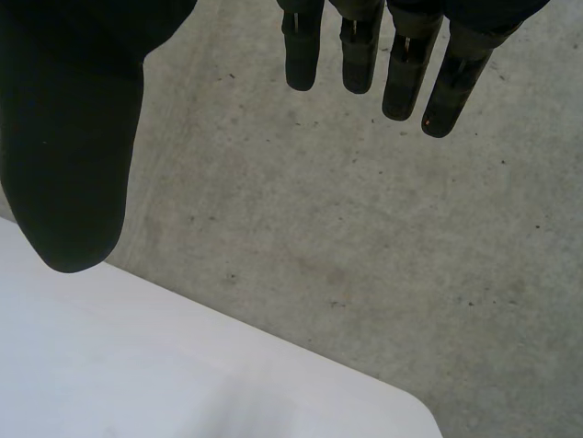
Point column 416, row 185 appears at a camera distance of 0.65 meters.
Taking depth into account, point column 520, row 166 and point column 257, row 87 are 0.48 meters apart.
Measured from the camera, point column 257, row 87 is 0.65 meters away.
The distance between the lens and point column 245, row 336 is 0.66 meters.
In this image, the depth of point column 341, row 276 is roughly 0.68 meters.
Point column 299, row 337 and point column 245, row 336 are 0.11 meters apart.
